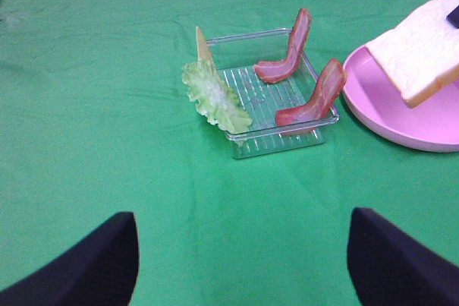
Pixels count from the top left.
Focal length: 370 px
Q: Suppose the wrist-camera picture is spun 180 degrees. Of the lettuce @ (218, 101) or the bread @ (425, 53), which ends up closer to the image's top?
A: the lettuce
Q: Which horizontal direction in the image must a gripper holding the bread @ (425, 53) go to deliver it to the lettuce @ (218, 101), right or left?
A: left
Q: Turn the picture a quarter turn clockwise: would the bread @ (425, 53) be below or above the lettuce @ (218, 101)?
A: below
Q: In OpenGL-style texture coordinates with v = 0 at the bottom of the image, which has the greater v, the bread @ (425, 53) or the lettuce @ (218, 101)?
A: the bread
